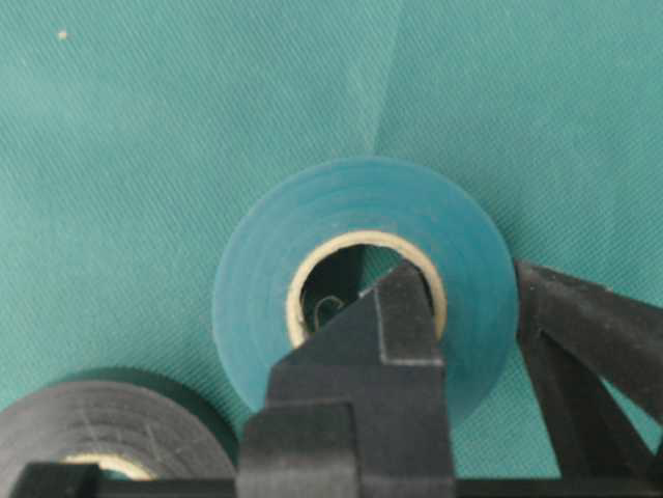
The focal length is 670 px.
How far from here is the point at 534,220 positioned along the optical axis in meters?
0.180

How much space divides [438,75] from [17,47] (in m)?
0.109

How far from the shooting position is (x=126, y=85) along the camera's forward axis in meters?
0.173

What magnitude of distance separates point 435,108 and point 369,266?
0.149ft

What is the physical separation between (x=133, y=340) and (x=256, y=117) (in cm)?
6.6

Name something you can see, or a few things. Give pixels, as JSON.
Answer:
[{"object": "teal tape roll", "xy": [312, 229]}]

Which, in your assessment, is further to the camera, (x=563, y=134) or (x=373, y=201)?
(x=563, y=134)

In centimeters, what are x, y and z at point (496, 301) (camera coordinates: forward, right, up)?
(15.9, 4.0, -1.0)

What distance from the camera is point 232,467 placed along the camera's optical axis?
15.5cm

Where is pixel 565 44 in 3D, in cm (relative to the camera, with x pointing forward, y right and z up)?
(18.0, 6.4, 5.7)

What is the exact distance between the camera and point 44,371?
0.171m

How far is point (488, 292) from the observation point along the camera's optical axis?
158 millimetres

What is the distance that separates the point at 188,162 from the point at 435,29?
0.074m

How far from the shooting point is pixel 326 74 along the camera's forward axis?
176 mm

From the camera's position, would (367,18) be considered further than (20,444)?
Yes

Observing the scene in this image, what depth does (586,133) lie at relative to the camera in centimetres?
18.1

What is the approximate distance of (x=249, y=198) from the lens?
175mm
